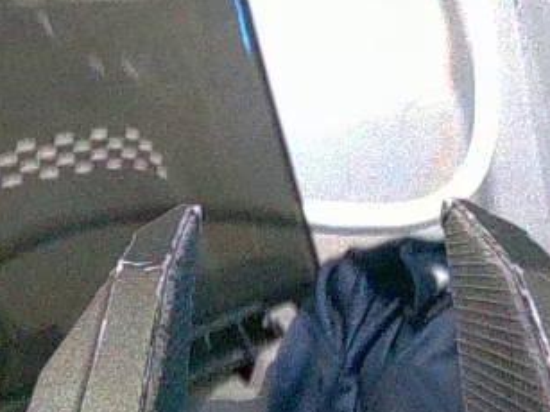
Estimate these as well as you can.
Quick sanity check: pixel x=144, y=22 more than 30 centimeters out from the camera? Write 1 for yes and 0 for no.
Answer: 1
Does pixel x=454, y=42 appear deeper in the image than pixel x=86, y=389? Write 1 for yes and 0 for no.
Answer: 1
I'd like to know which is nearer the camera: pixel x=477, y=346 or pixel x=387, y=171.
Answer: That would be pixel x=477, y=346.
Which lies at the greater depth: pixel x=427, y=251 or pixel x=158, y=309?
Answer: Pixel x=427, y=251 is further.
